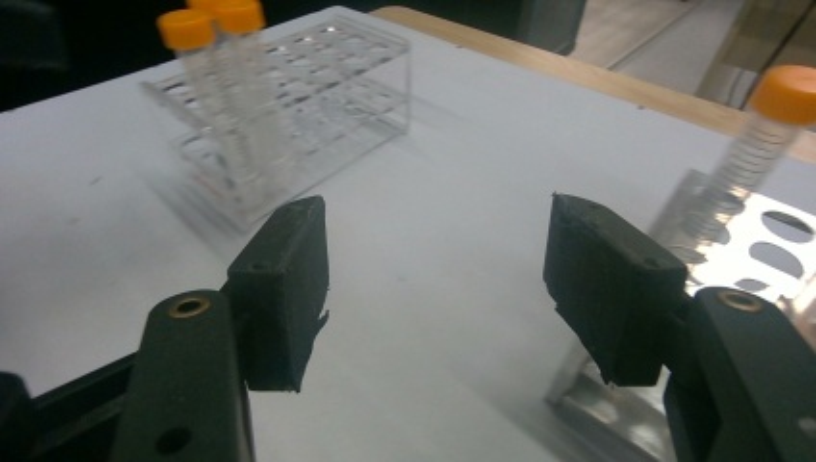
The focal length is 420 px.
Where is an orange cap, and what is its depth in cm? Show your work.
Location: (784, 99)
Endpoints: (783, 66), (783, 122)
Size in the image = 122 - 66 = 56 px
True size ~ 1.9 cm
Distance from the camera = focal length * true size / size in the image = 420 * 1.9 / 56 = 14.2 cm
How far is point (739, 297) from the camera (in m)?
0.070
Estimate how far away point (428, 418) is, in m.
0.184
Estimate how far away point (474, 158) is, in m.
0.316
